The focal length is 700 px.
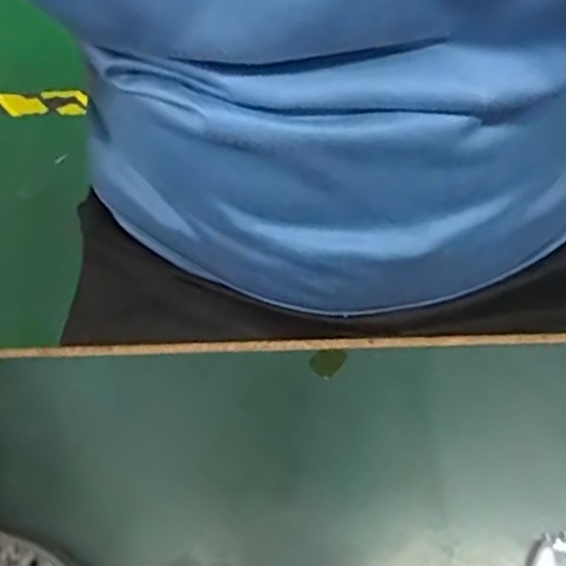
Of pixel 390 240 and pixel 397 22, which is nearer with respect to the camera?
pixel 397 22

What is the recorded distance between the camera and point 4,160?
121.2cm

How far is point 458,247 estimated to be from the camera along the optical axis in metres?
0.37

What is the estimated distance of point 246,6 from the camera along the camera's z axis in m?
0.26

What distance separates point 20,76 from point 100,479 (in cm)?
111.1

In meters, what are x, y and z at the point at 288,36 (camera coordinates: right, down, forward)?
(0.002, -0.102, 0.281)

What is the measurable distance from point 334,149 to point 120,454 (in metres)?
0.21

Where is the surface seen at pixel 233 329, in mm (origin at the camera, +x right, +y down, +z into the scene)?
(-32, 29, 456)

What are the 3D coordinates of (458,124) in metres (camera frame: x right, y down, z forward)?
(0.079, -0.073, 0.313)

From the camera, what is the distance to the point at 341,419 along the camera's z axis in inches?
15.13

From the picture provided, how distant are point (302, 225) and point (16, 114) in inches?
40.98

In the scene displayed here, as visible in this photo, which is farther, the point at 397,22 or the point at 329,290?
the point at 329,290

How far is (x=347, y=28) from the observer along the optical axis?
0.907 feet

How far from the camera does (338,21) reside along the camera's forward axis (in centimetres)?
27.3

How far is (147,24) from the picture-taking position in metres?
0.27

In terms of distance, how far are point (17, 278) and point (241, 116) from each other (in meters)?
0.91

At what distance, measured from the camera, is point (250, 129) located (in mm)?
313

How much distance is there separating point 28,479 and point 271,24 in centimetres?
27.1

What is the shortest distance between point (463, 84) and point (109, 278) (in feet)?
0.89

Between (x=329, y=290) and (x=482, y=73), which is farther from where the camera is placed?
(x=329, y=290)

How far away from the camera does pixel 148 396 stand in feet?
1.36
